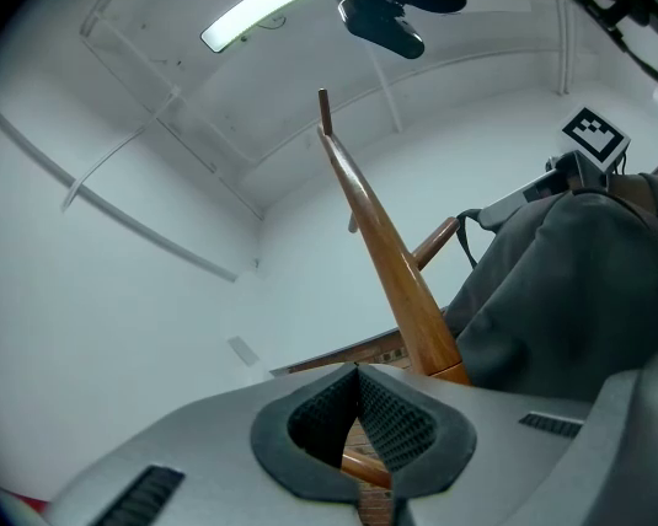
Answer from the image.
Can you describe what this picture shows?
A gripper's dark, textured jaws are in front of an upright piece with pegs, with a person in dark clothing to the right and pale walls and ceiling behind.
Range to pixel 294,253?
142.3 centimetres
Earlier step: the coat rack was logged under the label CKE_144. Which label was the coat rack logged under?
It was logged under the label CKE_144.
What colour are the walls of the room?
The walls are white.
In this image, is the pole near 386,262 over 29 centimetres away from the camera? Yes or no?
no
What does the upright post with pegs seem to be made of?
Polished wood
